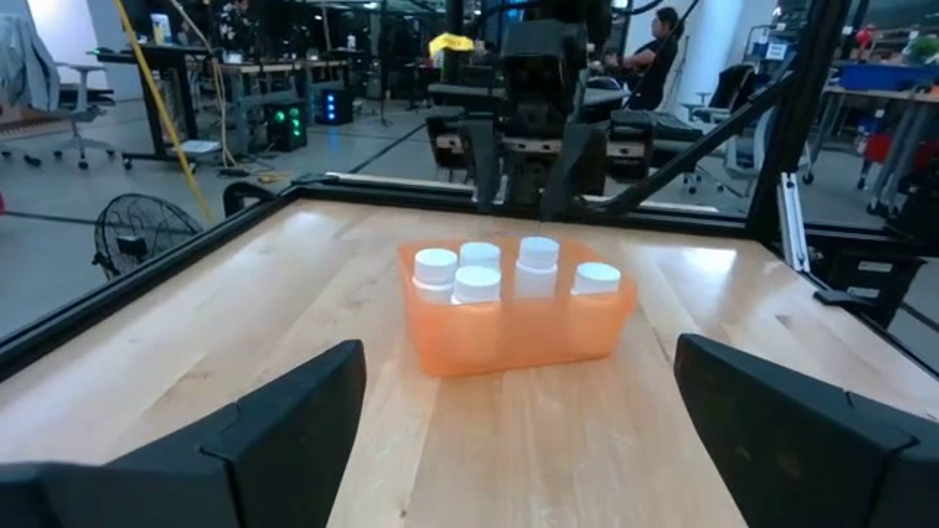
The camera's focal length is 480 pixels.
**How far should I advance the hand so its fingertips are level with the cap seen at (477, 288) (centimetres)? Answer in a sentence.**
Along the gripper's pointing direction, the cap seen at (477, 288) lies ahead of the fingertips by 26.8 centimetres.

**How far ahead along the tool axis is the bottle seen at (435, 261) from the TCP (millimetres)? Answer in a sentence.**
Along where the gripper points, the separation between its tips and the bottle seen at (435, 261) is 270 millimetres.

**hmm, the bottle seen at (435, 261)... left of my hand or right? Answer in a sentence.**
Measured against the claw, the bottle seen at (435, 261) lies left.

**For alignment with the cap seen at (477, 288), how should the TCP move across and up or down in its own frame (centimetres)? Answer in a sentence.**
Aligning the claw with the cap seen at (477, 288) in the gripper's frame takes 0.8 centimetres to the left and 9.4 centimetres down.

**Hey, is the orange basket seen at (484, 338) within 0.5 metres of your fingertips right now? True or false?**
true

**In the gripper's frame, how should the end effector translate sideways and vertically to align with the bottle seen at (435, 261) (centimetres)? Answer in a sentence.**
The alignment correction needed for the bottle seen at (435, 261) in the gripper frame is 4.3 centimetres to the left and 7.2 centimetres down.

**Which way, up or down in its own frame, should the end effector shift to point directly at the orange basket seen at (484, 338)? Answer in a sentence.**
To aim directly at the orange basket seen at (484, 338), the end effector must shift, in its own frame, down.

